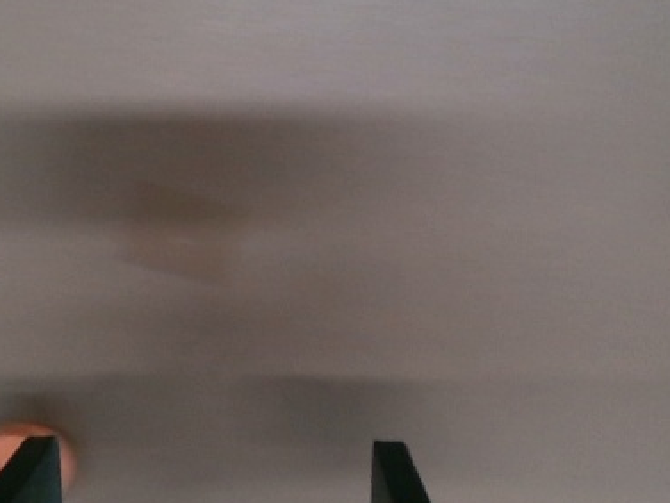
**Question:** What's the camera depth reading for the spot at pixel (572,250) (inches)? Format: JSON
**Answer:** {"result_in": 7.8}

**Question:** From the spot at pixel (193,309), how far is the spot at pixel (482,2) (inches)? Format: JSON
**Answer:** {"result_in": 4.4}

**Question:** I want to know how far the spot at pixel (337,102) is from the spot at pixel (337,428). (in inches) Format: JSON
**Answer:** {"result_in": 3.7}

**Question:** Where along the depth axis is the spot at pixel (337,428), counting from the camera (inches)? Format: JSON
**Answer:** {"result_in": 8.1}

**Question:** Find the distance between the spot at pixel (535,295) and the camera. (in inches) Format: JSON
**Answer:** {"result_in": 7.9}

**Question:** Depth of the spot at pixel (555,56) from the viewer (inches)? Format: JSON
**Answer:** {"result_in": 7.2}

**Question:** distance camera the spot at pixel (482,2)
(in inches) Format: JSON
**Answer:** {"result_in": 6.9}

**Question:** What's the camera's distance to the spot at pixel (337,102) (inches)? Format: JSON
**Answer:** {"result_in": 7.1}

